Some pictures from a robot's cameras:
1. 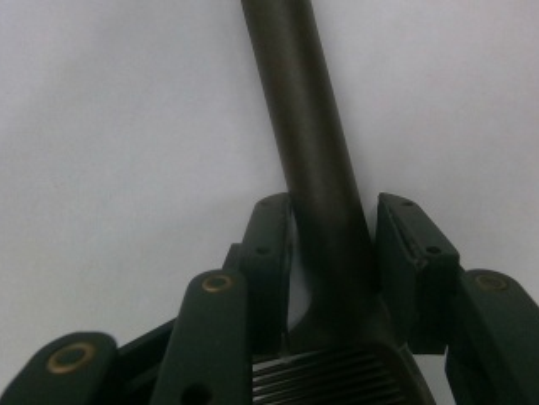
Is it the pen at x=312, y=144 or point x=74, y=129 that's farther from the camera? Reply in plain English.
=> Probably point x=74, y=129.
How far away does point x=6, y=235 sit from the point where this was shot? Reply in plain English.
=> The depth is 11.1 cm.
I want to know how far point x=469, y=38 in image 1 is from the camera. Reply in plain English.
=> Roughly 11.3 cm.
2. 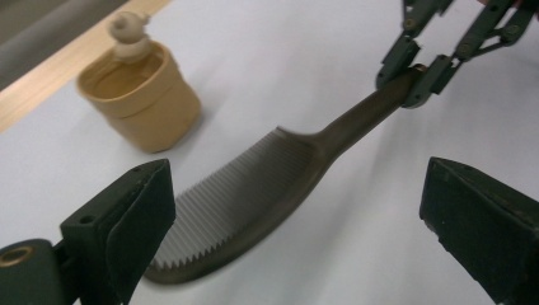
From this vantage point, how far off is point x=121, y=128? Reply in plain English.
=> Maybe 23.3 cm.
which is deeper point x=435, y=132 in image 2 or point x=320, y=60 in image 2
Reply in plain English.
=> It's point x=320, y=60 in image 2.
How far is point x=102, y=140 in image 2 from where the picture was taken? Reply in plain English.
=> Approximately 28.0 cm.
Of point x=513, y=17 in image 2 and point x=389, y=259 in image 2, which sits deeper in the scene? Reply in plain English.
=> It would be point x=389, y=259 in image 2.
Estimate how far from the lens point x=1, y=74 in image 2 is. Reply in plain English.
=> Point x=1, y=74 in image 2 sits about 125.2 cm away.
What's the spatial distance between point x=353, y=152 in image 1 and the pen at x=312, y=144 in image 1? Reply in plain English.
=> Roughly 3.4 cm.
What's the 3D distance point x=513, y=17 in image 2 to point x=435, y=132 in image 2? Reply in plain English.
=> I get 12.8 cm.
